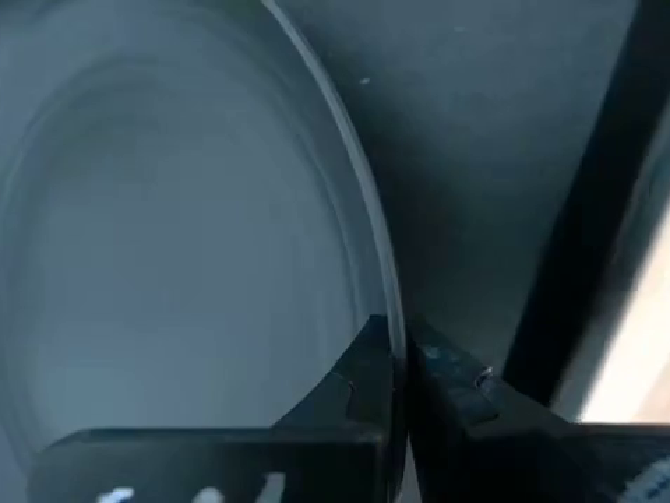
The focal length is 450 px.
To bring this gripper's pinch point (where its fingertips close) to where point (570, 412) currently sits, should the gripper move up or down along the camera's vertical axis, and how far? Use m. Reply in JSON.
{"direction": "down", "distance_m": 0.036}

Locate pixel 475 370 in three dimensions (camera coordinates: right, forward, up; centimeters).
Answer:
(2.3, 7.3, -2.0)

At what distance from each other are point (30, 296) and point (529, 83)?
19.6cm

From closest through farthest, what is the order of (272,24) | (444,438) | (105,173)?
(444,438)
(272,24)
(105,173)

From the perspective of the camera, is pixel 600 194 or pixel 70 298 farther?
pixel 70 298

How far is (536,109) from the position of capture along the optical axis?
0.137m

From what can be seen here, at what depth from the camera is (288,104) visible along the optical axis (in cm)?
13.0

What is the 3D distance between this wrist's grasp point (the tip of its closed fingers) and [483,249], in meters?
0.057

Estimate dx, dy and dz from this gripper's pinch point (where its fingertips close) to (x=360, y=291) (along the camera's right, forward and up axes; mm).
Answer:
(-9, 17, 8)

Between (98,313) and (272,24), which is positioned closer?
(272,24)

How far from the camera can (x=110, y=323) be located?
0.538 ft

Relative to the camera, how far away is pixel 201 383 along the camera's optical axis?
150 millimetres

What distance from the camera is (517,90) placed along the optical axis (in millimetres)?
138

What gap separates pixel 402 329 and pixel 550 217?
0.077 metres

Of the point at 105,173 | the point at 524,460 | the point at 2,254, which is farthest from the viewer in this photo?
the point at 2,254

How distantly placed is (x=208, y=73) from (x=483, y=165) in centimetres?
9.1

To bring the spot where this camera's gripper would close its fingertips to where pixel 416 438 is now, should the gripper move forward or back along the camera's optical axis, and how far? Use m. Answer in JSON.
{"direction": "back", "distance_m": 0.024}

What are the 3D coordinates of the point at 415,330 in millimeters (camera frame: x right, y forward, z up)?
(17, 93, -16)

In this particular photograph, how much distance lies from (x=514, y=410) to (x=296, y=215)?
8.7 centimetres

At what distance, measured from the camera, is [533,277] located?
14.6 centimetres

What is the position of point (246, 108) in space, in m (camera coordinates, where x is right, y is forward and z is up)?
(-0.026, 0.136, 0.043)

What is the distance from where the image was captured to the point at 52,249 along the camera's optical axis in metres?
0.173

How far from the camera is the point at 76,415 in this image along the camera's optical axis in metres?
0.174

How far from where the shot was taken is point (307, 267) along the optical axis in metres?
0.133

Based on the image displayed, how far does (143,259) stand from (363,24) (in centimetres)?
10.8

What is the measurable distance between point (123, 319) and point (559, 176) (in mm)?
154

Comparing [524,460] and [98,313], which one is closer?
[524,460]
